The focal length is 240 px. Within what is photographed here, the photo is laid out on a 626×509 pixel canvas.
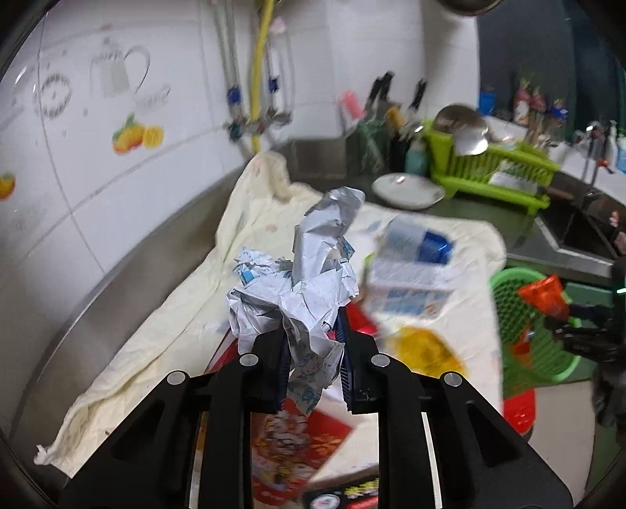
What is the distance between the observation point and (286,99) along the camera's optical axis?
24.56 inches

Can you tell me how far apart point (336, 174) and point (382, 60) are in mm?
476

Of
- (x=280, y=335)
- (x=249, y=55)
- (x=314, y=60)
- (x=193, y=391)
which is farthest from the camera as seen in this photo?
(x=314, y=60)

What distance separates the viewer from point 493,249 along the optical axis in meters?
0.387

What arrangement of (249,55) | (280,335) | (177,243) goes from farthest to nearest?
(249,55), (177,243), (280,335)

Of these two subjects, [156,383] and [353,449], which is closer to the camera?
[353,449]

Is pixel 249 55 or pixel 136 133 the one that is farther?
pixel 249 55

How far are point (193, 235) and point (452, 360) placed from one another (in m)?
0.439

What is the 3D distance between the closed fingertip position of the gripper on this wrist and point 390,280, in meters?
0.170

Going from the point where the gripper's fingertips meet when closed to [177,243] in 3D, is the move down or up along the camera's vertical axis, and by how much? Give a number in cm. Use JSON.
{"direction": "up", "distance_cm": 5.1}

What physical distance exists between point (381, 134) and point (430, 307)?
2.002 ft

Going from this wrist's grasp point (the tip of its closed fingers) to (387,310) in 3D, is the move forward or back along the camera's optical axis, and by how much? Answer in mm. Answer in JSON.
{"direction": "forward", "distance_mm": 175}

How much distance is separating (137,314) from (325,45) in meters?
0.763

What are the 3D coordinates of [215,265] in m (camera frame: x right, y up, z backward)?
(-0.174, -0.022, -0.397)

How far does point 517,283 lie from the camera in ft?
1.295

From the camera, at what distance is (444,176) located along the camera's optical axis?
54.8cm

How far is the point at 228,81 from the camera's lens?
1.322ft

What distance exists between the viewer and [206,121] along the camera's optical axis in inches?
15.42

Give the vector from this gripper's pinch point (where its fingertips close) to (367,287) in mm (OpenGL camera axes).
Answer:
(64, -8, -157)

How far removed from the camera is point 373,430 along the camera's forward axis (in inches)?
7.71

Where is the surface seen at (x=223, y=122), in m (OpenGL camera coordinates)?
(-0.195, 0.277, -0.435)

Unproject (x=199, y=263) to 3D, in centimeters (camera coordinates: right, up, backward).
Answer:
(-21.7, -2.0, -42.0)

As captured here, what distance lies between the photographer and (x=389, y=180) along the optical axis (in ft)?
2.074

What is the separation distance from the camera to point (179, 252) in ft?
1.215

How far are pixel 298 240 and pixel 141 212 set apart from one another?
0.318m

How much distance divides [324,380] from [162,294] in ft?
1.156

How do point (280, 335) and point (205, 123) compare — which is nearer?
point (280, 335)
